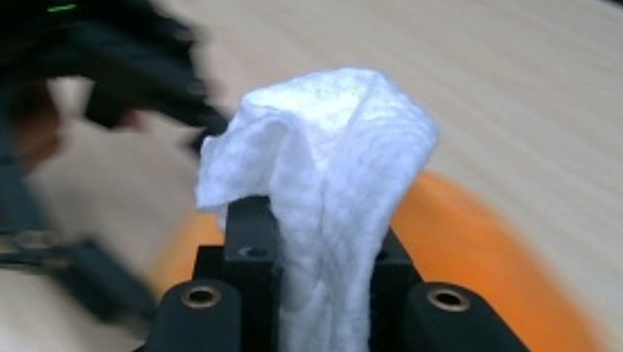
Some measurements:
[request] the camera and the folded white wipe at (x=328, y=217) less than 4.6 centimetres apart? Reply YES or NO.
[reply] NO
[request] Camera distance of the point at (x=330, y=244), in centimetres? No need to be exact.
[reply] The depth is 8 centimetres.
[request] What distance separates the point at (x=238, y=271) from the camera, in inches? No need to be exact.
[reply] That's 3 inches.
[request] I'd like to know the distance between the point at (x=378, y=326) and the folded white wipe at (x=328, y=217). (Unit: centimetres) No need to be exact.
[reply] Around 2 centimetres.
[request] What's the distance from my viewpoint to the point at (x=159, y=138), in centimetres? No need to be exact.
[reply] Roughly 28 centimetres.
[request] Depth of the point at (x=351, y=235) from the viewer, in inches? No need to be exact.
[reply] Depth: 3 inches.
